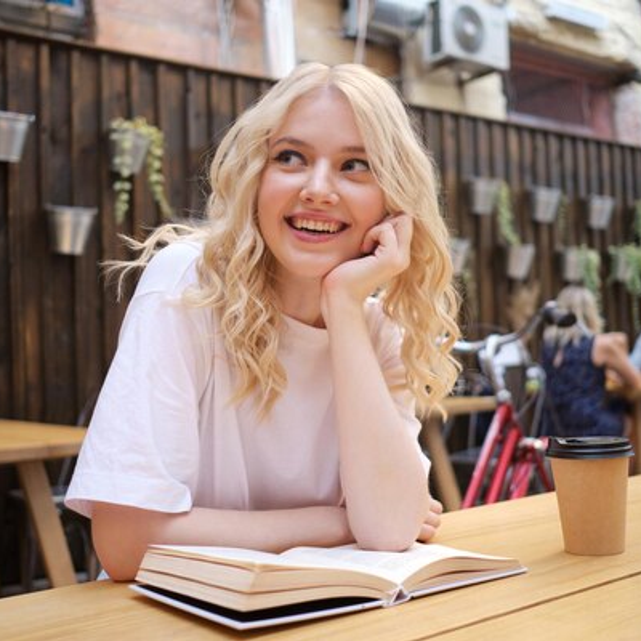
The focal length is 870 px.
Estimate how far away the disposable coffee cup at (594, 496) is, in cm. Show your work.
Opposite edges: (589, 437), (589, 556)
Physical size ≈ 14.6 cm
Apparent size = 556 - 437 = 119 px
Distance from the camera = focal length * physical size / apparent size = 870 * 14.6 / 119 = 106.7 cm
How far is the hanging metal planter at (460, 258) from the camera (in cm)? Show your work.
Opposite edges: (458, 237), (458, 275)
Physical size ≈ 25.2 cm
Apparent size = 275 - 237 = 38 px
Distance from the camera = focal length * physical size / apparent size = 870 * 25.2 / 38 = 576.9 cm
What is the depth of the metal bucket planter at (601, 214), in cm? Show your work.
Opposite edges: (600, 194), (600, 230)
Physical size ≈ 27.6 cm
Apparent size = 230 - 194 = 36 px
Distance from the camera = focal length * physical size / apparent size = 870 * 27.6 / 36 = 667.0 cm
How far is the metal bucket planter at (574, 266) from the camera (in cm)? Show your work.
Opposite edges: (573, 245), (572, 283)
Physical size ≈ 28.3 cm
Apparent size = sqrt((573 - 572)^2 + (283 - 245)^2) = 38 px
Distance from the camera = focal length * physical size / apparent size = 870 * 28.3 / 38 = 647.9 cm
